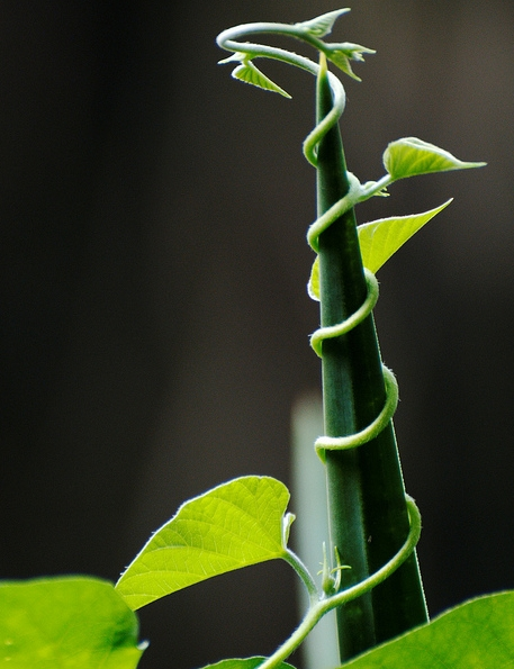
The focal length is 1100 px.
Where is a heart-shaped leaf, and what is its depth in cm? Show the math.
Pixel: (210, 540)
Edges: (118, 591), (287, 493)
Size in pixels = sqrt((287 - 118)**2 + (591 - 493)**2) = 195 px
Actual size ~ 8.2 cm
Distance from the camera = focal length * actual size / size in pixels = 1100 * 8.2 / 195 = 46.3 cm
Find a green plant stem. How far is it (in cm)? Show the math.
Pixel: (348, 415)
Edges: (321, 73), (384, 640)
Size in pixels = sqrt((384 - 321)**2 + (640 - 73)**2) = 570 px
Actual size ~ 21.2 cm
Distance from the camera = focal length * actual size / size in pixels = 1100 * 21.2 / 570 = 40.9 cm
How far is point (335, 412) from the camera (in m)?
0.414
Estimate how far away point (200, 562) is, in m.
0.469
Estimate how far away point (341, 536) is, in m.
0.407
